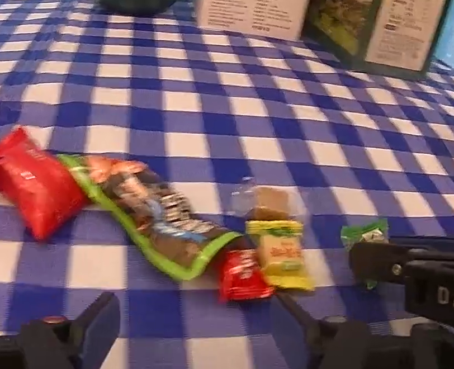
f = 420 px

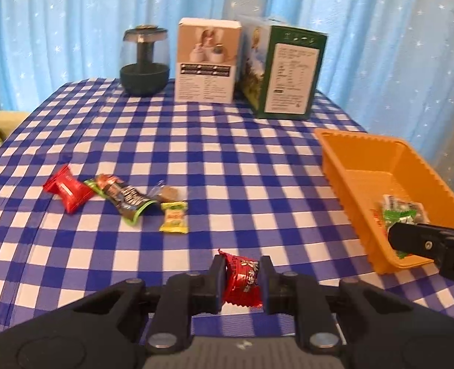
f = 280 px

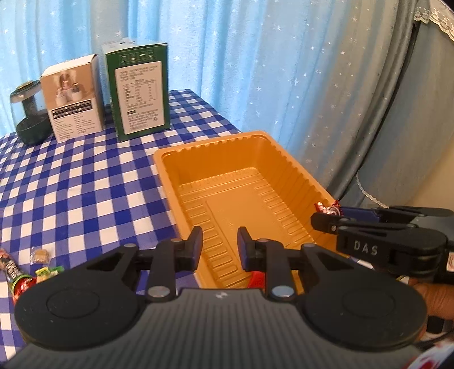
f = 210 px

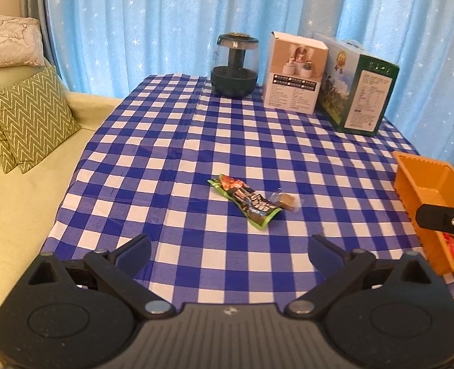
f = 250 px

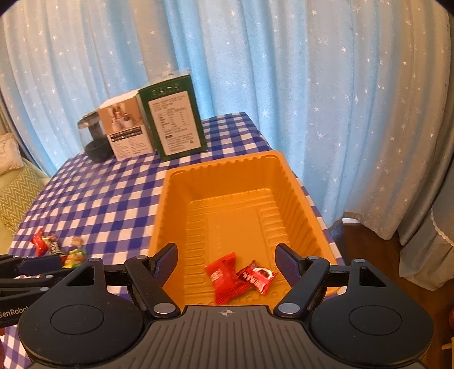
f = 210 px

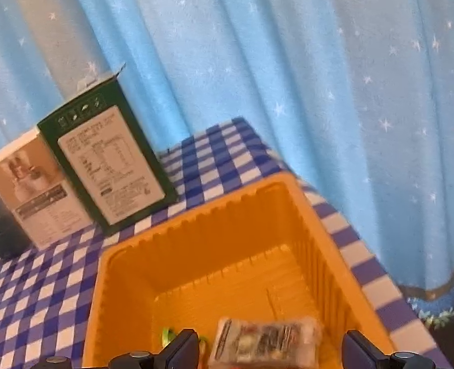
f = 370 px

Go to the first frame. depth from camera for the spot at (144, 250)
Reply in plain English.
0.206 m, roughly.
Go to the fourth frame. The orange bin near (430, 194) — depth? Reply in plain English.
I'd say 0.409 m.
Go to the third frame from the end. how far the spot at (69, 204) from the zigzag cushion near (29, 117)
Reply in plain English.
Around 0.826 m.
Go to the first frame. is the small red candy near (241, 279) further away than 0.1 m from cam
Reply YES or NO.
YES
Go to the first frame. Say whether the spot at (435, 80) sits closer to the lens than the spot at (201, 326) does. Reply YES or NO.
NO
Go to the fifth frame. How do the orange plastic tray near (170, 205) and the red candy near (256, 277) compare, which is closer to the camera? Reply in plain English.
Closer: the red candy
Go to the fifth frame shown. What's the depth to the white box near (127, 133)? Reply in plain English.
Estimated at 0.557 m.
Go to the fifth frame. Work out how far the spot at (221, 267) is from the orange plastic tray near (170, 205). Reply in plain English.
roughly 0.134 m
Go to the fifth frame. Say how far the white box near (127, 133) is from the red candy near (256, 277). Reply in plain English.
roughly 0.530 m
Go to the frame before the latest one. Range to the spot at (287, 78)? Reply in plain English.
The depth is 0.653 m.
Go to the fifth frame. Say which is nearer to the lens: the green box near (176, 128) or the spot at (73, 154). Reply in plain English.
The nearer one is the green box near (176, 128).
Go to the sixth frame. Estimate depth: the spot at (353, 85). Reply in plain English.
It's 0.751 m away.
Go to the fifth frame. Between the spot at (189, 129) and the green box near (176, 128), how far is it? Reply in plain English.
Estimated: 0.033 m.
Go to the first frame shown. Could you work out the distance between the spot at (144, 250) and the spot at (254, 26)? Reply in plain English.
It comes to 0.392 m.
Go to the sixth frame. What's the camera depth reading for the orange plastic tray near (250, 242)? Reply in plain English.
Depth: 0.378 m.
